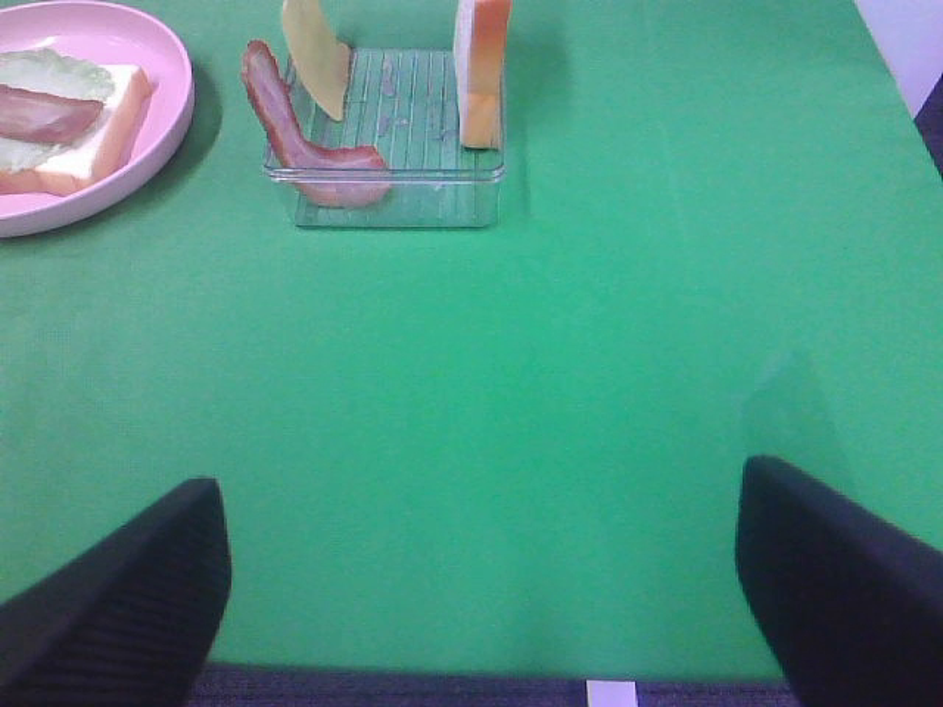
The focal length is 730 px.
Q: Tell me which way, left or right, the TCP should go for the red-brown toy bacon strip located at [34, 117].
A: left
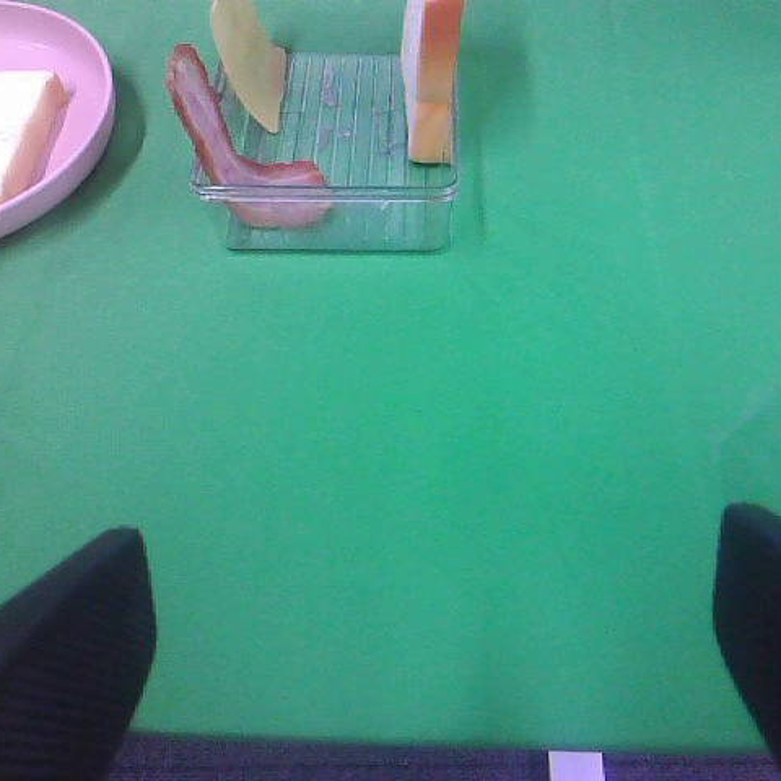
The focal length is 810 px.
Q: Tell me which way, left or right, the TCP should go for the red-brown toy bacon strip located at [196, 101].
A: left
